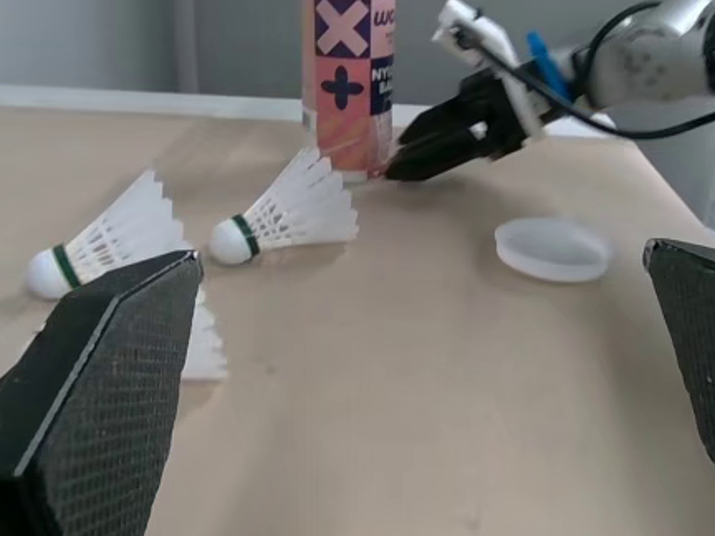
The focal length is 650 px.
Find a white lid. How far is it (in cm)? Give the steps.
Location: (548, 248)
Edge pixels: (497, 250), (611, 250)
Size in pixels = 611 - 497 = 114 px
Actual size ≈ 7.1 cm
Distance = focal length × actual size / size in pixels = 650 × 7.1 / 114 = 40.5 cm
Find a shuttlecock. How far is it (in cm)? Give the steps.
Location: (138, 229)
Edge pixels: (30, 261), (171, 208)
Size in pixels = √((171 - 30)² + (261 - 208)²) = 151 px
Actual size ≈ 7.4 cm
Distance = focal length × actual size / size in pixels = 650 × 7.4 / 151 = 31.9 cm
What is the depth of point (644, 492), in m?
0.23
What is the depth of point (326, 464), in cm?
23.7
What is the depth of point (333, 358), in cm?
29.5
